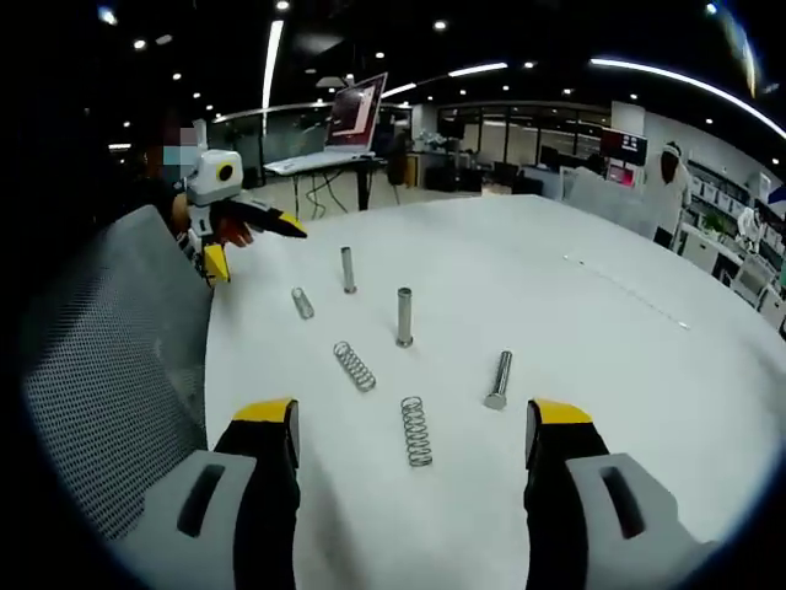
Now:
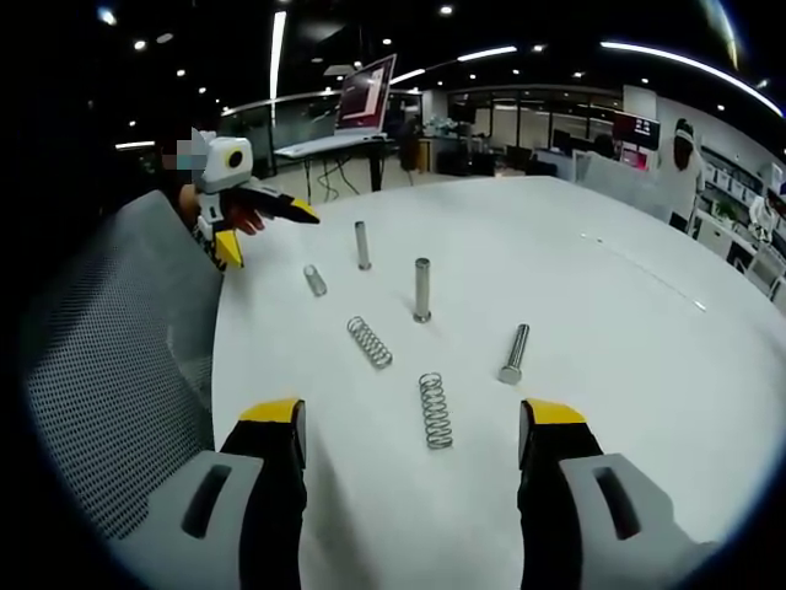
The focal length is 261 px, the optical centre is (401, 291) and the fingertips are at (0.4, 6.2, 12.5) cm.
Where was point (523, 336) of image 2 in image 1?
[506, 363]
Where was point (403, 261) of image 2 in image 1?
[388, 284]
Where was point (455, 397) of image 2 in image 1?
[434, 420]
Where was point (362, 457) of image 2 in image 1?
[348, 473]
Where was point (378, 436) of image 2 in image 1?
[363, 455]
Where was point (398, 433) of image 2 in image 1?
[381, 452]
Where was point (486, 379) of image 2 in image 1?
[472, 404]
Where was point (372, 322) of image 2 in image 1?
[357, 347]
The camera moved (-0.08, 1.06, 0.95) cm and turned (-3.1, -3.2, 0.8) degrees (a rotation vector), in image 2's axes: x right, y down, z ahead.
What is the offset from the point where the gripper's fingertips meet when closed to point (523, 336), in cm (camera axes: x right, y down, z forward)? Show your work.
Same point in image 1: (506, 363)
Lens distortion: too large to triangulate
Depth by eye ≈ 19.6 cm
Right of the camera ≈ 10.0 cm
Down from the camera ≈ 3.7 cm
Offset = (right, down, depth) - fingertips = (10.0, 3.7, 19.6) - (0.4, 6.2, 12.5) = (9.6, -2.5, 7.1) cm
Between the fingers? no
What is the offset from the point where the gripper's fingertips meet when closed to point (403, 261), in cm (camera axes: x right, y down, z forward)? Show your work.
Same point in image 1: (388, 284)
Lens distortion: small
With the camera's turn undone = (388, 284) rotated by (3.1, 3.2, -0.8) degrees = (402, 270)
Disparity in y = 270 - 261 = 9 px, too small to triangulate
Depth by eye ≈ 33.0 cm
Right of the camera = (x - centre x) · depth / focal length = (403 - 401) · 33.0 / 261 = 0.3 cm
Down from the camera = (y - centre y) · depth / focal length = (261 - 291) · 33.0 / 261 = -3.8 cm
Offset = (right, down, depth) - fingertips = (0.3, -3.8, 33.0) - (0.4, 6.2, 12.5) = (-0.1, -10.0, 20.5) cm
Between the fingers? no
